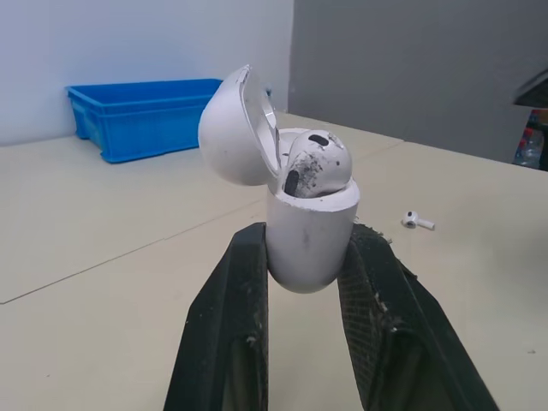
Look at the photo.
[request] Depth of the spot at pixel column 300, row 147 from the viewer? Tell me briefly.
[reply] About 7.1 cm from the camera.
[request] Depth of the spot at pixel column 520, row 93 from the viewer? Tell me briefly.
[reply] About 20.9 cm from the camera.
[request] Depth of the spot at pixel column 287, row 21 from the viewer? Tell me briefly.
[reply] About 82.6 cm from the camera.
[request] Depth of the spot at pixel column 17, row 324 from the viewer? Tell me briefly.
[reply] About 20.9 cm from the camera.
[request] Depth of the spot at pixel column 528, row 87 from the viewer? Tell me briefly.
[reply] About 20.7 cm from the camera.
